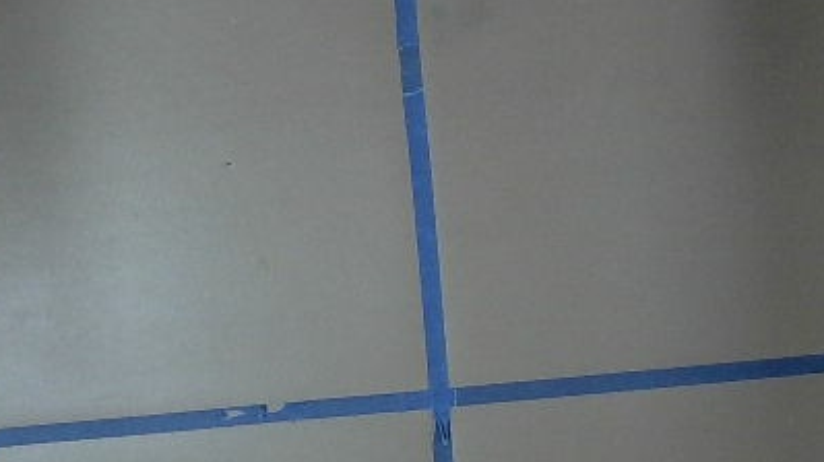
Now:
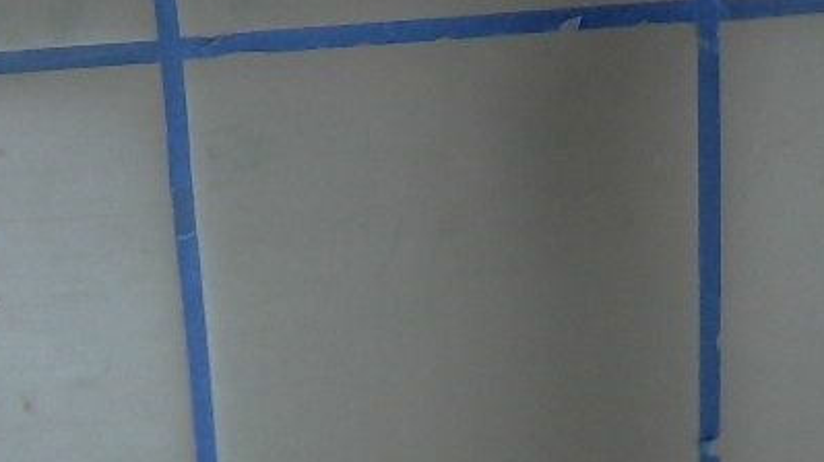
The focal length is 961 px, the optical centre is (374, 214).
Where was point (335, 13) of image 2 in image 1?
out of view
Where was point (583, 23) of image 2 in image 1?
out of view
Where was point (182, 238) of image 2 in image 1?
[409, 94]
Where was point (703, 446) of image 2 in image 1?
out of view
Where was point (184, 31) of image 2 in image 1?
out of view
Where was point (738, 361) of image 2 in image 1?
out of view
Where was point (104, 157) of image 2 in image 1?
[335, 19]
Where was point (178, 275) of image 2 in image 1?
[405, 131]
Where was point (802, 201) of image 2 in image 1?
out of view
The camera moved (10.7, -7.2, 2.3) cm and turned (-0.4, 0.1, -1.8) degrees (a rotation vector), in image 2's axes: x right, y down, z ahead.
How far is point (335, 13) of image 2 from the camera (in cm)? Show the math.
Match in image 1: out of view, so can't triangulate
Depth ≈ 42.4 cm
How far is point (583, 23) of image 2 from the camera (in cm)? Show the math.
Match in image 1: out of view, so can't triangulate
Depth ≈ 42.2 cm
